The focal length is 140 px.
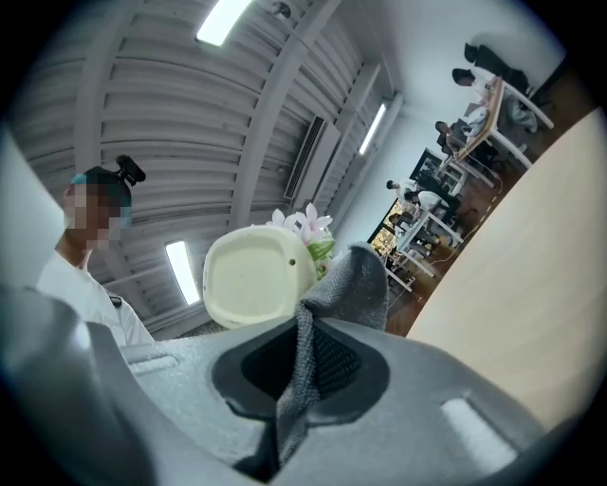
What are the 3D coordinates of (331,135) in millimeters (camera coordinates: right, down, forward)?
(445, -1864, 2086)

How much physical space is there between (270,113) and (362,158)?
3.029 metres

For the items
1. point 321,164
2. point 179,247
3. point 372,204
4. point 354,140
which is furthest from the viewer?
point 372,204

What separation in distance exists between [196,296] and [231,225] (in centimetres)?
121.7

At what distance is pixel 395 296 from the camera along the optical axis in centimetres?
274.4

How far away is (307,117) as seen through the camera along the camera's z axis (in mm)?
1887

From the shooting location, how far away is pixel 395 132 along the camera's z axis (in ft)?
10.065

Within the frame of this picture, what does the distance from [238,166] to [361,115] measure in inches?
127.34

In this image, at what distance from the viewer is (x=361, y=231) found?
4.433 m

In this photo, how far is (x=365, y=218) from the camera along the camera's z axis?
4269mm

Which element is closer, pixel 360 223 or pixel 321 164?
pixel 321 164

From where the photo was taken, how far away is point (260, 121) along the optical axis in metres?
1.349

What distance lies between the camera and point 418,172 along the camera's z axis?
124.16 inches

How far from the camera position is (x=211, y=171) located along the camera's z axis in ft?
4.854

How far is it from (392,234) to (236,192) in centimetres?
434.4

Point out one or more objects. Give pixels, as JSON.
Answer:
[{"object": "grey cloth", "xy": [356, 280]}]

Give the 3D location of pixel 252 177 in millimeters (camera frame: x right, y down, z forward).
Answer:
(-685, -866, 1711)

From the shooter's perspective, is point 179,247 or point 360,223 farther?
point 360,223
